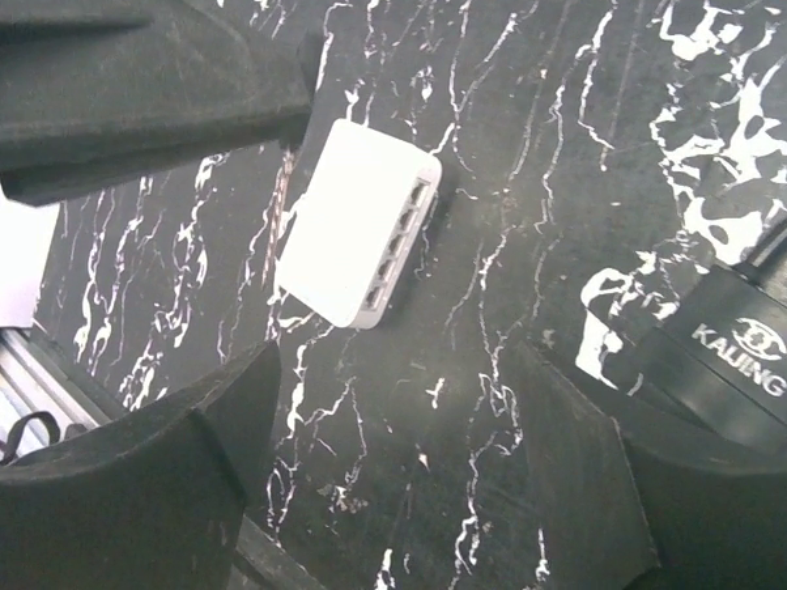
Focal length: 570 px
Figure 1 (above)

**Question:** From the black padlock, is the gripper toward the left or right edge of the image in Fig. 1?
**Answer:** left

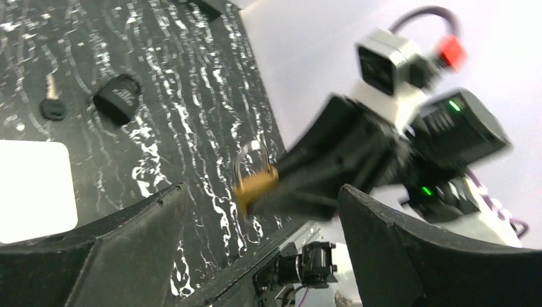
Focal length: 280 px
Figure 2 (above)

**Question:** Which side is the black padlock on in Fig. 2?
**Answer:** left

